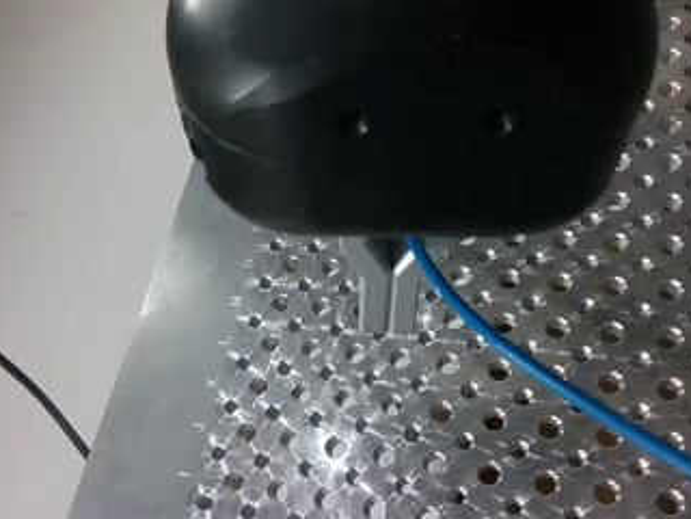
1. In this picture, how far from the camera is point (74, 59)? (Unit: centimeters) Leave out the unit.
159.6
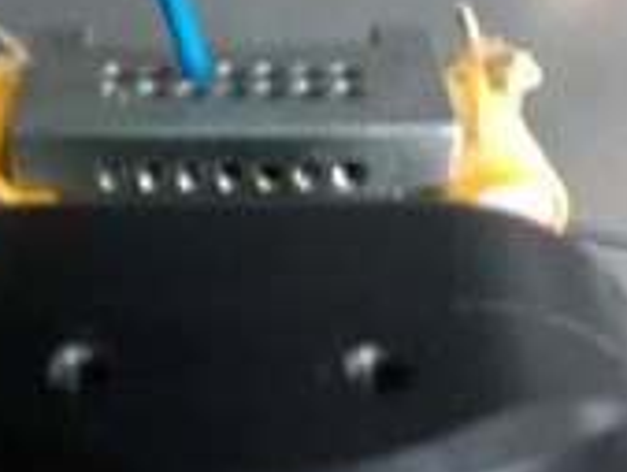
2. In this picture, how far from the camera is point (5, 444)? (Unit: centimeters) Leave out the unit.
7.1
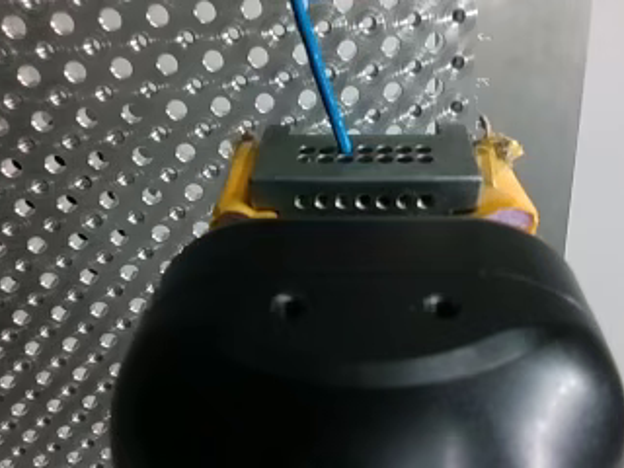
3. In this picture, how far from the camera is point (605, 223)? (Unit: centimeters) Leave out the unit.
108.1
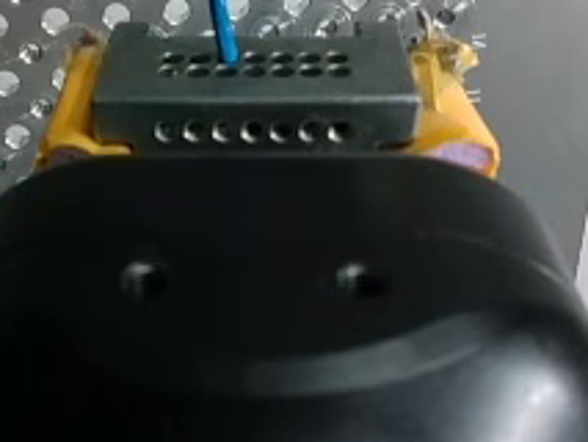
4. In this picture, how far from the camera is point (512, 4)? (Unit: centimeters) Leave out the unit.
29.1
